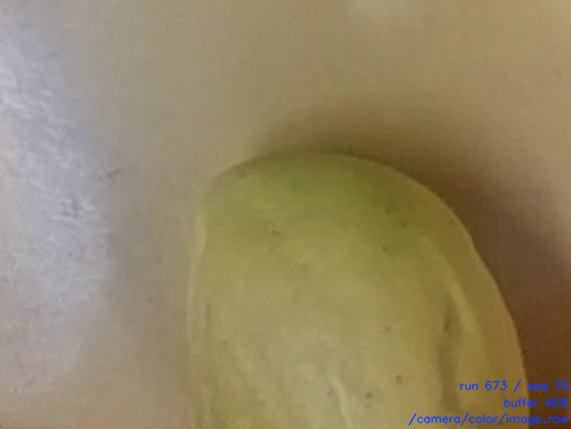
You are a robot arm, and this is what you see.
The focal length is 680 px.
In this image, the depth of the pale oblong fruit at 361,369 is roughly 2.8 in.
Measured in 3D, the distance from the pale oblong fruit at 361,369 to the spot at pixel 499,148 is 1.8 in.
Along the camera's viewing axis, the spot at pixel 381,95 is 3.8 in out.
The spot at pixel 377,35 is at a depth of 3.7 in.
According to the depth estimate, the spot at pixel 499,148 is 3.9 in from the camera.
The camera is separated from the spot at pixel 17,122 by 3.9 in.
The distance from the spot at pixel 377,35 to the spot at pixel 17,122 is 2.2 in.
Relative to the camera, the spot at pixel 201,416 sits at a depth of 3.3 in.
